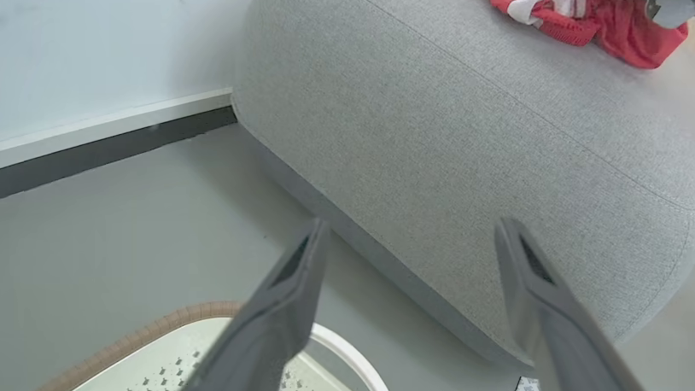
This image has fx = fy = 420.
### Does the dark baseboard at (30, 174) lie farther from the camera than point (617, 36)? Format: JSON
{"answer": true}

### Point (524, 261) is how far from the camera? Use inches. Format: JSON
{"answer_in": 3.5}

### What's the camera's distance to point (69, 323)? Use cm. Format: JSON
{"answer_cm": 41.9}

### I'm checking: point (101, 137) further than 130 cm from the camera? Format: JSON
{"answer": false}

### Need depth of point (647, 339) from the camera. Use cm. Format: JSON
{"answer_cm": 59.8}

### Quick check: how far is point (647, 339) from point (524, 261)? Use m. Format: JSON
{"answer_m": 0.714}

